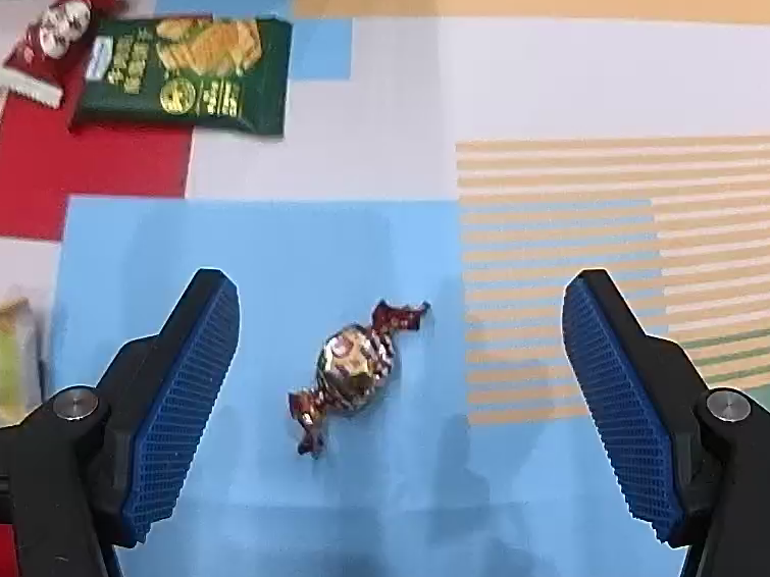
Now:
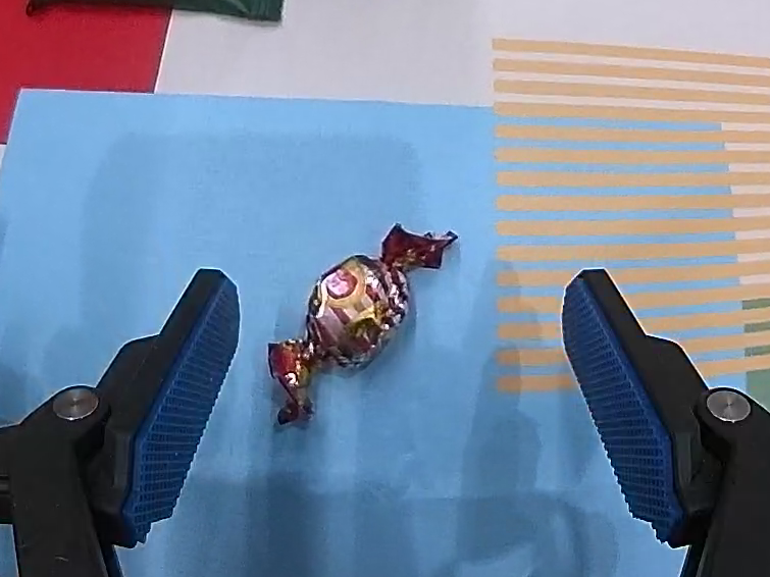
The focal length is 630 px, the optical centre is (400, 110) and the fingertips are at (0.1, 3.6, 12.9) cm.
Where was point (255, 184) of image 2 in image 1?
[269, 270]
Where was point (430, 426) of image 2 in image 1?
[418, 454]
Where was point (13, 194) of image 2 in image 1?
[70, 284]
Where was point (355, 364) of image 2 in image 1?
[355, 407]
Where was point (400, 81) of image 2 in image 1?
[381, 182]
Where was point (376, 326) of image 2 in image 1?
[369, 378]
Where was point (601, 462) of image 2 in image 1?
[583, 470]
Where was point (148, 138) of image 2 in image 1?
[179, 235]
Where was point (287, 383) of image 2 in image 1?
[303, 422]
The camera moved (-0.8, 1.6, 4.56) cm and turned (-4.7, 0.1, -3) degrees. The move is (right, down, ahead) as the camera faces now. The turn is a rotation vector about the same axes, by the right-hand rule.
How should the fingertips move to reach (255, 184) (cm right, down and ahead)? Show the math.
In image 1: (269, 270)
Lens distortion: too large to triangulate
Depth ~ 17.1 cm
Right of the camera = (x - centre x) * depth / focal length = (255 - 400) * 17.1 / 630 = -3.9 cm
Down from the camera = (y - centre y) * depth / focal length = (184 - 110) * 17.1 / 630 = 2.0 cm
Offset = (right, down, depth) - fingertips = (-3.9, 2.0, 17.1) - (0.1, 3.6, 12.9) = (-4.0, -1.6, 4.2) cm
Would closing now pinch that exact spot? no
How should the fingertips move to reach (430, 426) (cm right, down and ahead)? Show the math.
In image 1: (418, 454)
Lens distortion: too large to triangulate
Depth ~ 14.6 cm
Right of the camera ~ 0.8 cm
Down from the camera ~ 8.1 cm
Offset = (right, down, depth) - fingertips = (0.8, 8.1, 14.6) - (0.1, 3.6, 12.9) = (0.7, 4.5, 1.7) cm
Would closing now pinch that exact spot? no
